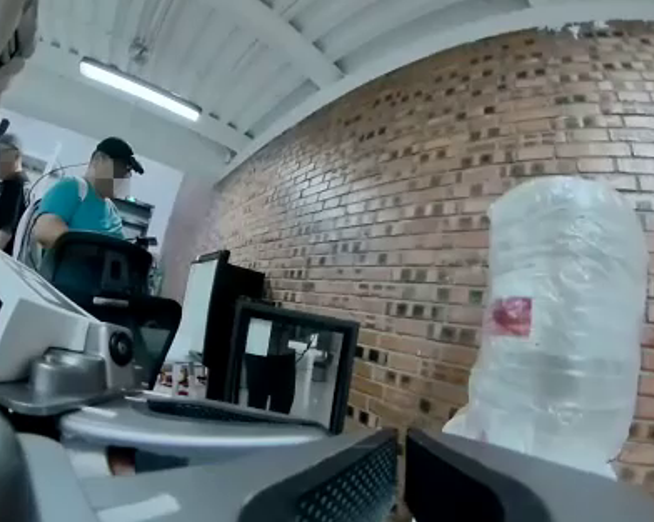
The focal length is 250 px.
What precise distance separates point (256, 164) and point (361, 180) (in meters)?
1.469

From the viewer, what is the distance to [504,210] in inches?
12.55

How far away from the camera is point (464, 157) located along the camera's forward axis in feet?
2.531

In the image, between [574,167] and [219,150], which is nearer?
[574,167]

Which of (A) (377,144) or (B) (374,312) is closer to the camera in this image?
(B) (374,312)

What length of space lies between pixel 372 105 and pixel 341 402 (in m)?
1.386

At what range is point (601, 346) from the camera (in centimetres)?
15.9

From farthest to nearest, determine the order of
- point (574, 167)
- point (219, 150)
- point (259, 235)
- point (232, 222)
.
point (219, 150) → point (232, 222) → point (259, 235) → point (574, 167)

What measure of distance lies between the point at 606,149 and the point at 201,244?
11.123 ft

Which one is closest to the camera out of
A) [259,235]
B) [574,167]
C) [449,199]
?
[574,167]

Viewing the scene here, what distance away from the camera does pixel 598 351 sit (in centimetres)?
16.0

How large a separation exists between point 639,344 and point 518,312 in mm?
174

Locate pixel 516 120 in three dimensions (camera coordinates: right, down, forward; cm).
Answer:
(58.7, -51.1, 66.1)

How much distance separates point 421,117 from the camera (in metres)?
0.985

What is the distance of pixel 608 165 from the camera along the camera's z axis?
0.413m

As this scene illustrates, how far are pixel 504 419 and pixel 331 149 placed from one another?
4.776 ft

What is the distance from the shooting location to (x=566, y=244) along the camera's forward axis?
21.6 cm

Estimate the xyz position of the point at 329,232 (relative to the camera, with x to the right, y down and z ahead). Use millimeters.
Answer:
(10, -130, 1192)

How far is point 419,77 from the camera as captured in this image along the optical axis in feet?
3.553

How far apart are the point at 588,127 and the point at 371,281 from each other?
89.5 cm

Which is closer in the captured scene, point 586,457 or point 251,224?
point 586,457

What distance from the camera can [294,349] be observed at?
0.746 metres

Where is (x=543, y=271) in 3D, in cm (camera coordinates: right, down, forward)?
(25.7, 0.2, 23.4)
